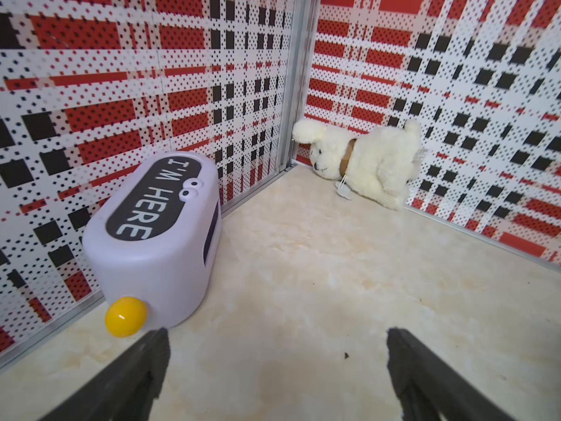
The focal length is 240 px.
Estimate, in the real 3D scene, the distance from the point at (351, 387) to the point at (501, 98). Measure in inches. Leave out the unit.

19.2

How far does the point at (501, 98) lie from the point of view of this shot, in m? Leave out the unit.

0.406

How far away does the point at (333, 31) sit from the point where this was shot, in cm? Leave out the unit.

47.8

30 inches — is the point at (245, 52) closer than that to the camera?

yes

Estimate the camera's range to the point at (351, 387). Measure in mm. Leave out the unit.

237

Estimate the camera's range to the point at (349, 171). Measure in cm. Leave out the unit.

49.8

